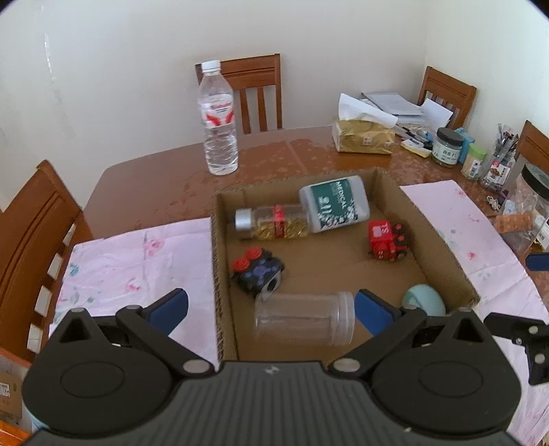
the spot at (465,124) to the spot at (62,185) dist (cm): 163.9
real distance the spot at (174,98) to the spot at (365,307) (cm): 123.8
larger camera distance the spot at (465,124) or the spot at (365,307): spot at (465,124)
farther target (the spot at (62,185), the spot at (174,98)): spot at (174,98)
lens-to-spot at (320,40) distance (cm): 97.7
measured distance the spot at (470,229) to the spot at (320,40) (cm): 112.7
